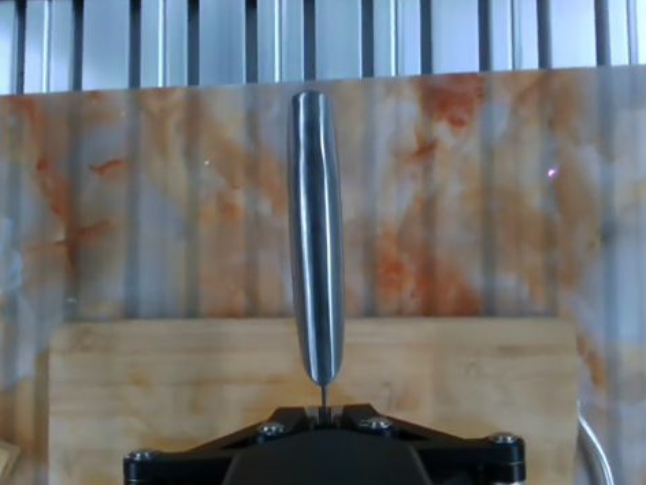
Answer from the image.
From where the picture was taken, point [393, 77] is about 16.5 inches away.
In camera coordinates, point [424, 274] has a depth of 16.1 inches.
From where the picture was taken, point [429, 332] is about 15.4 inches away.
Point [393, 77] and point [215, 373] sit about 8.9 inches from each other.
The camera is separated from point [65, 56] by 16.8 inches.
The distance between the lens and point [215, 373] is 15.4 inches.
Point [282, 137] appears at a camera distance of 16.4 inches.
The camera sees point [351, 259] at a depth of 16.2 inches.
